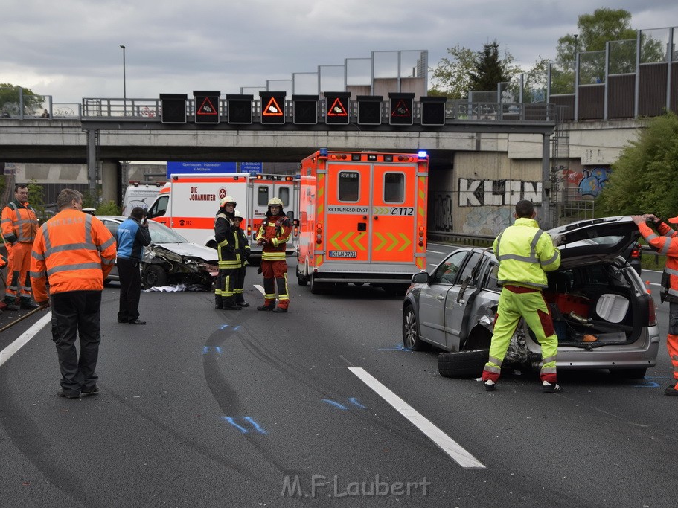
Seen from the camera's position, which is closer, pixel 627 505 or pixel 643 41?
pixel 627 505

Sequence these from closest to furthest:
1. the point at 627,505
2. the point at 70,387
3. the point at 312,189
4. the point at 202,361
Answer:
the point at 627,505 → the point at 70,387 → the point at 202,361 → the point at 312,189

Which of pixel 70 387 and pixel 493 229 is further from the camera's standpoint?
pixel 493 229

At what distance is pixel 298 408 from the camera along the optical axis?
7402 millimetres

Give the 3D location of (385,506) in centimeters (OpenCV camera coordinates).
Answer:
(25, 135, 493)

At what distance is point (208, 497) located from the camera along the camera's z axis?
5.06 metres

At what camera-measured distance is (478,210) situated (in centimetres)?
4897

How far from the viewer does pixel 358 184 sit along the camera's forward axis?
17793mm

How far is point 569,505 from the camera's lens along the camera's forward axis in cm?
493

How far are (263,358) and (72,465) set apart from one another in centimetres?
450

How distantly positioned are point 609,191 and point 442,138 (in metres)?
9.55

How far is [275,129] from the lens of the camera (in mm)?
35832

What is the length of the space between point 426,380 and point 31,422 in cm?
366

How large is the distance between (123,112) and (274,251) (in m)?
24.3

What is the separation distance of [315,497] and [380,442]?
132 cm

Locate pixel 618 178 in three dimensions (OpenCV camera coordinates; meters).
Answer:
(12.18, -3.31, 40.00)

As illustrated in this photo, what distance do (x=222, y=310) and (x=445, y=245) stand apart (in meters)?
30.3

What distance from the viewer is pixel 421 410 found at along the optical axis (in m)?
7.34

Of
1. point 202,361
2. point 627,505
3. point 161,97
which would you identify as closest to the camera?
point 627,505

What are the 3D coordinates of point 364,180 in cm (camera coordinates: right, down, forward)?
(49, -142, 1781)

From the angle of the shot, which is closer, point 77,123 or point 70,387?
point 70,387

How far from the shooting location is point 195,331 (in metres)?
12.6

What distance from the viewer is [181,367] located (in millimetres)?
9500
